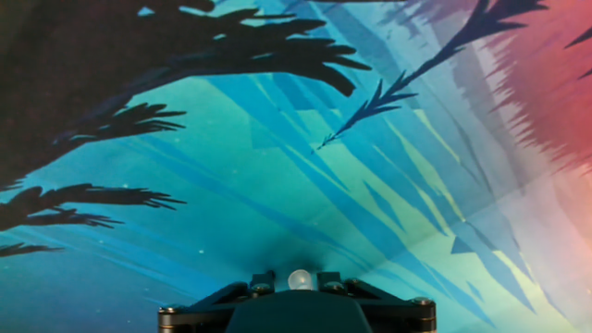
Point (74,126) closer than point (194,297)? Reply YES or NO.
YES
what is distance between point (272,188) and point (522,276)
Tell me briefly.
Measured in 3D, the distance from point (272,188) to point (522,276) is 207 millimetres.
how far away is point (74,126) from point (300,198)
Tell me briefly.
Measured in 3D, the distance from point (300,198) to point (74,126) is 116 millimetres.
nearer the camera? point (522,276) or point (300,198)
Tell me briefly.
Of point (522,276) and point (300,198), the camera is closer to point (300,198).
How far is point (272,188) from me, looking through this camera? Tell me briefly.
In this image, the depth of point (272,188) is roughly 224 millimetres.
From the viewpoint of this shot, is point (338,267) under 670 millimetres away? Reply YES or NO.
YES
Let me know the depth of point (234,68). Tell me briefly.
Seen from the camera, point (234,68) lies at a depth of 176 millimetres.
